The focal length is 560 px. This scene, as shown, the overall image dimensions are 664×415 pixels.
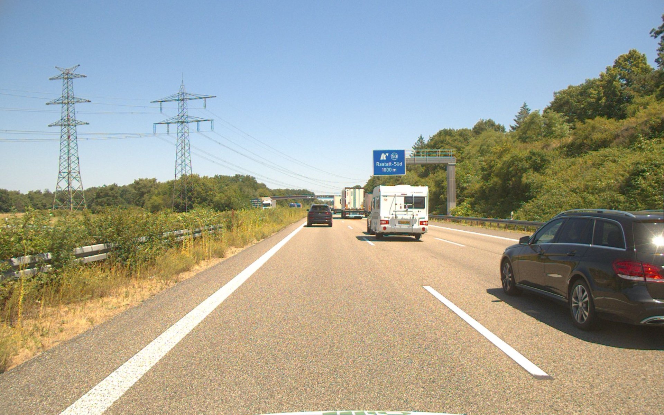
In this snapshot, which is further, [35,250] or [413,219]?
[413,219]

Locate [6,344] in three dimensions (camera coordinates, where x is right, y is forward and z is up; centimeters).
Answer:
(-312, 526, -126)

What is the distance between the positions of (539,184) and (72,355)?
146 feet

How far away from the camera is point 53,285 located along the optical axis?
8569 mm

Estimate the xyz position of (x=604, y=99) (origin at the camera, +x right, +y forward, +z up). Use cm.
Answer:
(3606, 7534, 1350)

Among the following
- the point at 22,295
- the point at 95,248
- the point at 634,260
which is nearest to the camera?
the point at 634,260

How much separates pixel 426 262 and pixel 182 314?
9072 millimetres

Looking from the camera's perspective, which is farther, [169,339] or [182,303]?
[182,303]

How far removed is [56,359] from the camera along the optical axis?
548 centimetres

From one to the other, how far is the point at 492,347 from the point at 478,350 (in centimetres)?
20

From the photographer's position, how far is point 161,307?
836cm

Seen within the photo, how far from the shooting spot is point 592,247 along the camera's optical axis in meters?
7.18

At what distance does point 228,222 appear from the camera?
24048 mm

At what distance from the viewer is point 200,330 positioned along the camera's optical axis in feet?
22.7

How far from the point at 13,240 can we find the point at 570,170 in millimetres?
44594

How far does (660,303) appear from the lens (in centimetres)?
551

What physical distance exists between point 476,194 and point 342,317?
2380 inches

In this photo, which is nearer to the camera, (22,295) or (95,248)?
(22,295)

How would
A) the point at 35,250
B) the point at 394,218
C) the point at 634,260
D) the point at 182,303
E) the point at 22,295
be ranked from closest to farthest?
the point at 634,260
the point at 22,295
the point at 35,250
the point at 182,303
the point at 394,218

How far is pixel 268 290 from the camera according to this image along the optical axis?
33.3ft

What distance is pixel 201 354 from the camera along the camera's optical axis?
579cm

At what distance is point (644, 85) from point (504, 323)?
78.8 metres

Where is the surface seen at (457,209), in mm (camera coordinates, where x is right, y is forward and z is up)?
(13747, 64034, -526)
